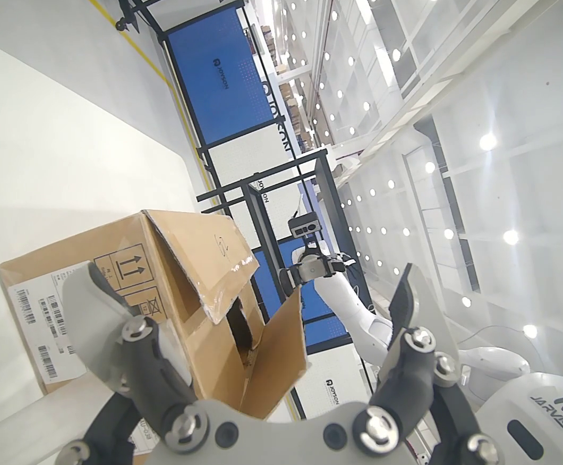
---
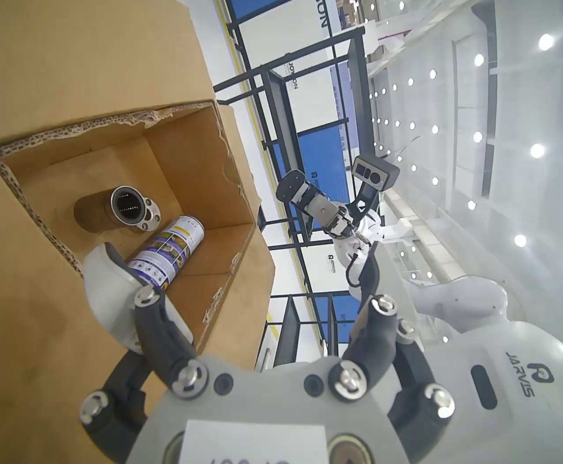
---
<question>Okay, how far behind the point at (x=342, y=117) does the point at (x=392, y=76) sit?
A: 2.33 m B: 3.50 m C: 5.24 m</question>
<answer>A: 2.33 m</answer>
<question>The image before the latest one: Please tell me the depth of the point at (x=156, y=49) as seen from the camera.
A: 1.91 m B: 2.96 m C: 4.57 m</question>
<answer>B: 2.96 m</answer>
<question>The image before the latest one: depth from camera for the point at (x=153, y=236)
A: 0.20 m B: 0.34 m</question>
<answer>A: 0.20 m</answer>
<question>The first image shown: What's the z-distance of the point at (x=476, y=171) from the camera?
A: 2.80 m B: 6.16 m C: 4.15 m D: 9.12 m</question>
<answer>C: 4.15 m</answer>
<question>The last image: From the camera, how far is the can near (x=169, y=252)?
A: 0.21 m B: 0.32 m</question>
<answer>B: 0.32 m</answer>
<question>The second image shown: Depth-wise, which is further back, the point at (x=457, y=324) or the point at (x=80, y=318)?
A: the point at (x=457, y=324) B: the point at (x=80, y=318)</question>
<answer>A: the point at (x=457, y=324)</answer>
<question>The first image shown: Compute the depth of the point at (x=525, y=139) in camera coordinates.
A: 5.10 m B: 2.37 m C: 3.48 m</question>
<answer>C: 3.48 m</answer>
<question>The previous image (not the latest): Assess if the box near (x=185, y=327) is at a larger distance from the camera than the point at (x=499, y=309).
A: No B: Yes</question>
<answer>A: No</answer>
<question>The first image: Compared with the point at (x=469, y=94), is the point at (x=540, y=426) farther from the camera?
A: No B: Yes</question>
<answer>A: No</answer>
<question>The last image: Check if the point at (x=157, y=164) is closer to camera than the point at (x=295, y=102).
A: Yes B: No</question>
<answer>A: Yes</answer>
